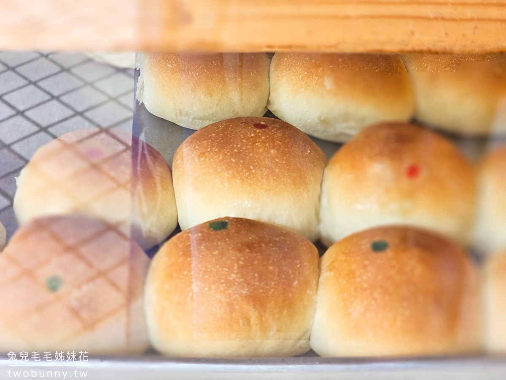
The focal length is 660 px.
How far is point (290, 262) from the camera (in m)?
0.325
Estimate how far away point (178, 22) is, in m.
0.219
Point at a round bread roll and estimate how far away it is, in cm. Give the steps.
Pixel: (232, 291)
Edges: (146, 301), (316, 281)
Apparent size = sqrt((316 - 146)**2 + (301 - 281)**2) = 171 px
Actual size ~ 8.3 cm
Depth = focal length * actual size / apparent size = 660 * 8.3 / 171 = 32.0 cm
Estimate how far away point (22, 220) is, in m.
0.308
